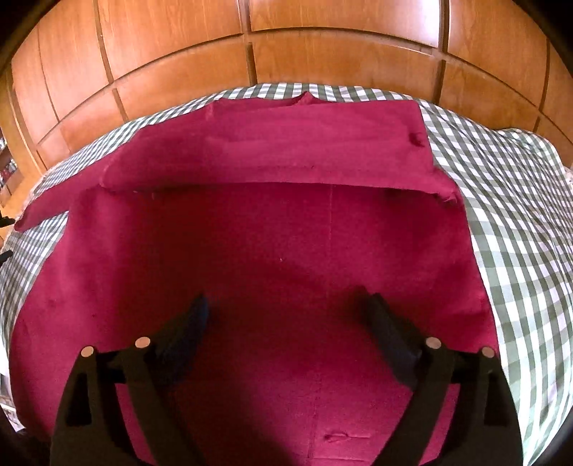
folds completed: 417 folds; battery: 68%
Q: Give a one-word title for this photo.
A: Laundry
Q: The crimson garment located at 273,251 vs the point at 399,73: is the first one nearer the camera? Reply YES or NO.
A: YES.
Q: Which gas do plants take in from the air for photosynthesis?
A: Carbon dioxide
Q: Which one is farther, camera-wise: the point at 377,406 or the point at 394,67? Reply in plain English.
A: It would be the point at 394,67.
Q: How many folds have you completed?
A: You asked about completed folds, and the count is 417 folds.
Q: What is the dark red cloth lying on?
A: The dark red cloth is lying on a green and white checked cloth.
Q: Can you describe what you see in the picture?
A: A dark red piece of clothing is spread out on a green and white checked cloth in front of a curved wooden panel, with your black gripper fingers at the bottom.
